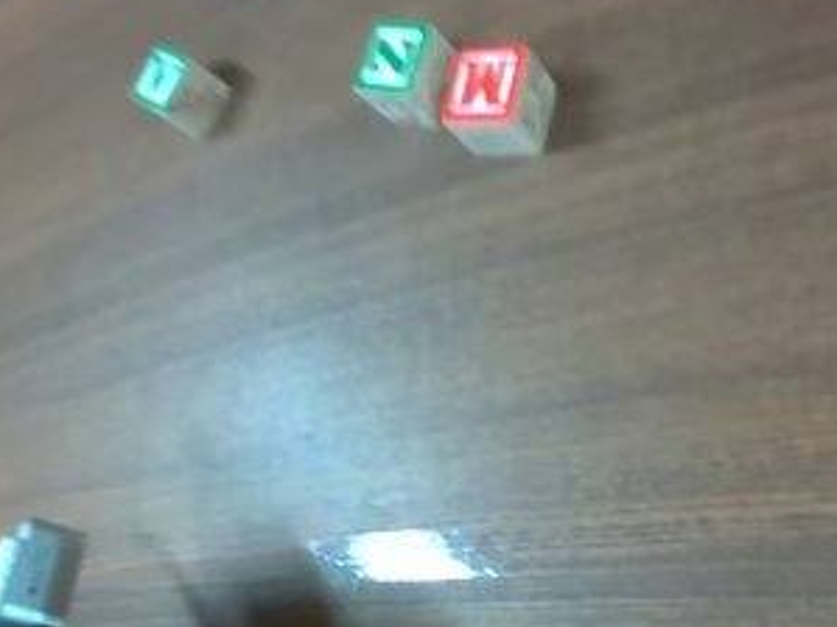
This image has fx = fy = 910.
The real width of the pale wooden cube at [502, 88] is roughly 0.042 meters.
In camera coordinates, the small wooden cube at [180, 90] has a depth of 0.436 meters.
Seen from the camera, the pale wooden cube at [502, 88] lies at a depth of 0.334 meters.
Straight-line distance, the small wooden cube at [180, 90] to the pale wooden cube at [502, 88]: 0.178 meters.
